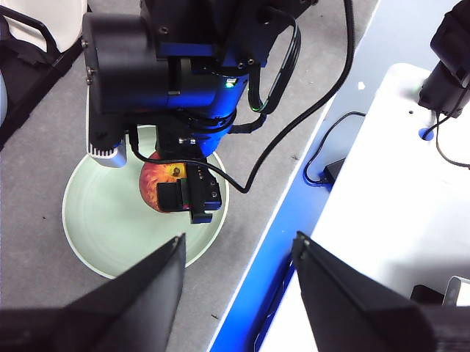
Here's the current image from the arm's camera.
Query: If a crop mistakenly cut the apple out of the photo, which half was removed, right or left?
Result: Left
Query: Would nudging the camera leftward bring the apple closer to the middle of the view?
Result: Yes
